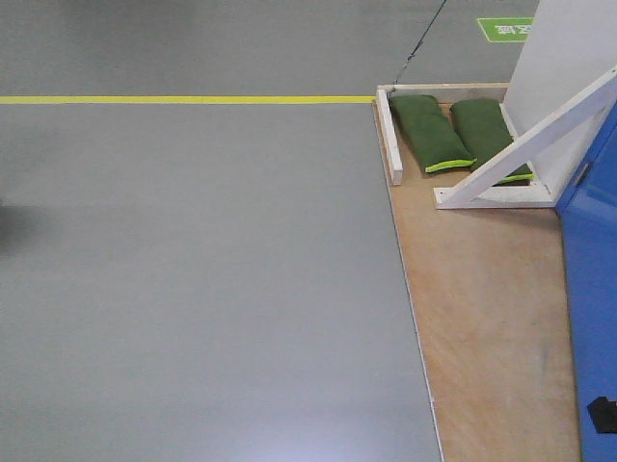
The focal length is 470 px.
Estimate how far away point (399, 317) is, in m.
1.447
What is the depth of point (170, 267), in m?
1.573
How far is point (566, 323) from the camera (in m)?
1.386
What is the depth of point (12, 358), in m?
1.357
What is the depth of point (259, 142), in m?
1.970
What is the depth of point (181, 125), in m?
2.088
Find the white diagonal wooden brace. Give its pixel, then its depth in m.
(493, 170), 1.580 m
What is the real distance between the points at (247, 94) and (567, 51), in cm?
129.0
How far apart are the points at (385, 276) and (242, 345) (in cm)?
50.3
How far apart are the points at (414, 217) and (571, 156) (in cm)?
53.4
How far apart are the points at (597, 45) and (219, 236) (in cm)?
130.6
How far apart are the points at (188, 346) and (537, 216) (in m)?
1.272
